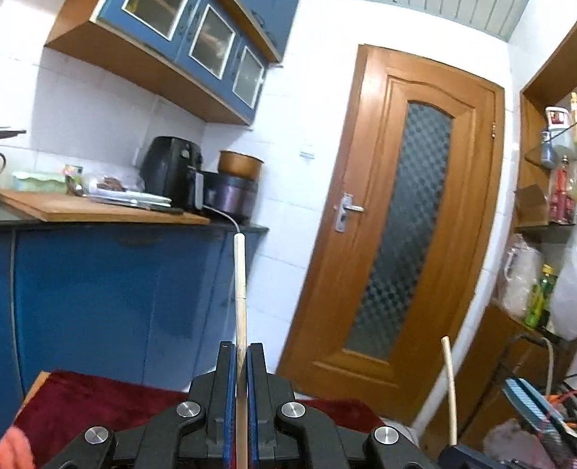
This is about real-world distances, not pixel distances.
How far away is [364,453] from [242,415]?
59 millimetres

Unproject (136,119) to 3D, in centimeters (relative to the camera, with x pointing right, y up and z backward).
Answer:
(-64.9, 53.6, -113.6)

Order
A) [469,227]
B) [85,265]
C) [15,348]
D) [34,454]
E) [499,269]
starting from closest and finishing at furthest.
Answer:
[34,454]
[15,348]
[85,265]
[499,269]
[469,227]

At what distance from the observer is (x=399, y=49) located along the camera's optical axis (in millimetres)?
1346

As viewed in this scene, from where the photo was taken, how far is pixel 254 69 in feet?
4.599

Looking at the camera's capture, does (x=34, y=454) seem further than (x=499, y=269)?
No

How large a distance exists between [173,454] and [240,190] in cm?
135.1

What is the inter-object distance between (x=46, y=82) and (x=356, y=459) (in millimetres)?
1183

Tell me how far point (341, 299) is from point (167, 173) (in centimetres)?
94.9

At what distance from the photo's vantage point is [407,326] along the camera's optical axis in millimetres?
1337

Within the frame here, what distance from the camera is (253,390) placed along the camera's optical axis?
0.086 m

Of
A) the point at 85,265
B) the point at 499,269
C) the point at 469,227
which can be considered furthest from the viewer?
the point at 469,227

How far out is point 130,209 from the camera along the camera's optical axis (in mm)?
691

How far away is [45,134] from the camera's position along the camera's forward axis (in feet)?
2.401

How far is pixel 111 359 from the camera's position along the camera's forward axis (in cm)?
67.5

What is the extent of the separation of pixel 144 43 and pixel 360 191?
3.506 feet

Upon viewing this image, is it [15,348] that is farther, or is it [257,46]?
[257,46]

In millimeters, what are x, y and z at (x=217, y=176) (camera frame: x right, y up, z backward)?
(-321, 274, -1343)

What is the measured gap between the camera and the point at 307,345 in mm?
1413

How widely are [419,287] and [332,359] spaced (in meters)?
0.564

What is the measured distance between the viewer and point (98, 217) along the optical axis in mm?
513

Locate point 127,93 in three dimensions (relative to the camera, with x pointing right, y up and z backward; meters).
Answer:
(-0.652, 0.630, -1.037)

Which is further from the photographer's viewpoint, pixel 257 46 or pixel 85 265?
pixel 257 46
